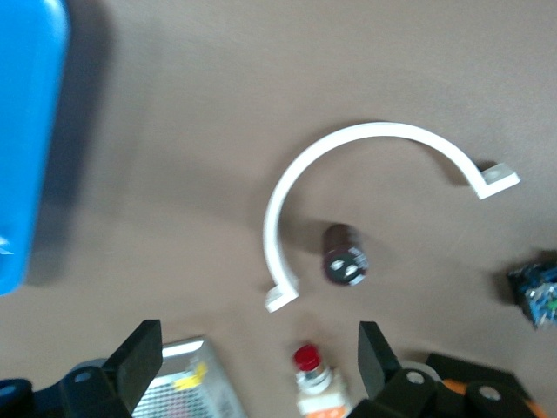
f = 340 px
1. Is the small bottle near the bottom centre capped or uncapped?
The bottle is capped.
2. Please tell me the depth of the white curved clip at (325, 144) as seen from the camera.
roughly 22.1 cm
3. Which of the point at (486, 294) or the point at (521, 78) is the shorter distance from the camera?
the point at (521, 78)
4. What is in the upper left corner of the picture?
Part of a blue plastic object with a rounded corner
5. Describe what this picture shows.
A black gripper is above a grey-brown surface holding a white curved strip, a dark cylinder, a small bottle with a red top, a silvery perforated box and part of a blue plastic object.
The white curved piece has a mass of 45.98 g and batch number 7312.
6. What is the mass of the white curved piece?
The white curved piece has a mass of 45.98 g.
